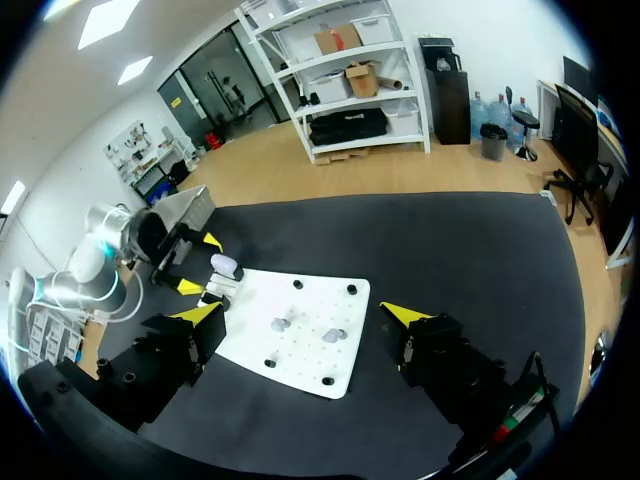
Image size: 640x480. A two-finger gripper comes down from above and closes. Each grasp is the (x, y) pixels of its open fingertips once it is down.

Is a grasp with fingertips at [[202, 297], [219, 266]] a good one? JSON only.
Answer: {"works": false, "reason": "slips"}

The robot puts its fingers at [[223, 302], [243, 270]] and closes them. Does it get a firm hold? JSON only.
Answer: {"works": false, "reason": "finger_hits_object"}

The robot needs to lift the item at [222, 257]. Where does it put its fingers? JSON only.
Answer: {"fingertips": [[224, 280], [234, 258]]}

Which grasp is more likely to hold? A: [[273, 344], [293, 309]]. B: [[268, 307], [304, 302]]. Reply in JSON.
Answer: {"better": "A", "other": "misses"}

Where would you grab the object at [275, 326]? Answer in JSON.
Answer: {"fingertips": [[265, 327], [302, 325]]}

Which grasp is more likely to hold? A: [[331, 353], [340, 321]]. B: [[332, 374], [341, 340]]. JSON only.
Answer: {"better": "A", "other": "finger_hits_object"}

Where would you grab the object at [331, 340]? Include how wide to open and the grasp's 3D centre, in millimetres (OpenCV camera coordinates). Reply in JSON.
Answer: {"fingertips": [[326, 328], [346, 344]], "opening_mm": 35, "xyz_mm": [34, 124, 230]}

